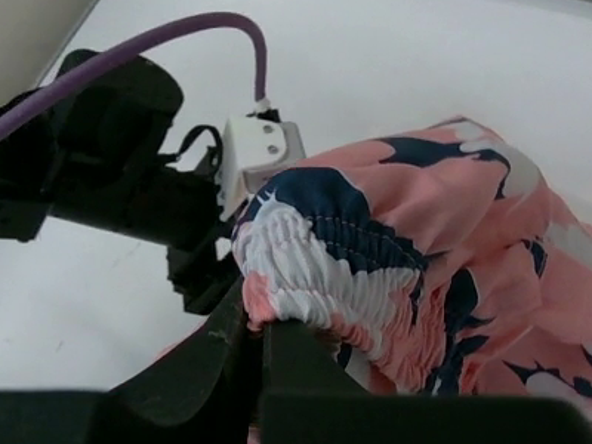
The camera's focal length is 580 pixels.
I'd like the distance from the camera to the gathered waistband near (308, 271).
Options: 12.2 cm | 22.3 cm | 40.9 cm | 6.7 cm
12.2 cm

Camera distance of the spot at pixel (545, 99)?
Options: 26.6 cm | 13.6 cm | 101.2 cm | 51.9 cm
51.9 cm

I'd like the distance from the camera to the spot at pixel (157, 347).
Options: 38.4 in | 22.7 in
22.7 in

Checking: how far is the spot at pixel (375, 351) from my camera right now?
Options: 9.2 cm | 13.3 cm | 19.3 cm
13.3 cm

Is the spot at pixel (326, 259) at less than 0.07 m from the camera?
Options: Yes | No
No

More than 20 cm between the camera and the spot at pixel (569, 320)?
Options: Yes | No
Yes

